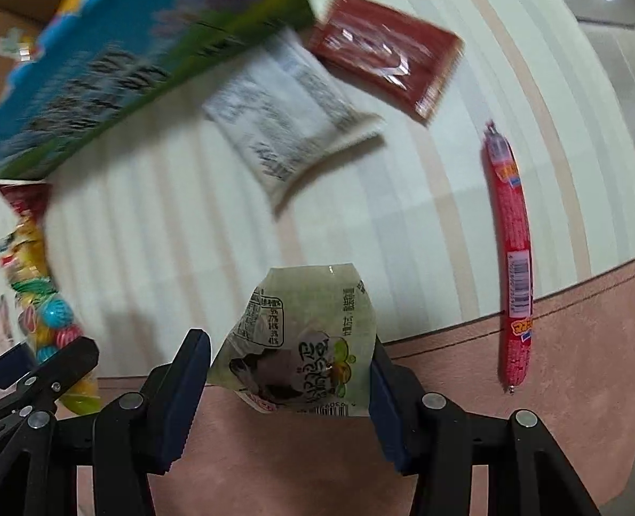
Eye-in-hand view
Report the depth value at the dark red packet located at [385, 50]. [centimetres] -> approximately 15.5 cm
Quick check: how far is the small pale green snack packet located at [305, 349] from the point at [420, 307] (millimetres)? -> approximately 91 mm
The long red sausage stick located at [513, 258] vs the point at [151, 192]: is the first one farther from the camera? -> no
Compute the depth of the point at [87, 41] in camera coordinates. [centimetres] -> approximately 10.8 cm
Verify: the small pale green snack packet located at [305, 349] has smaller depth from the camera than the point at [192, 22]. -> yes
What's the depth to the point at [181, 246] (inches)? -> approximately 8.0 in
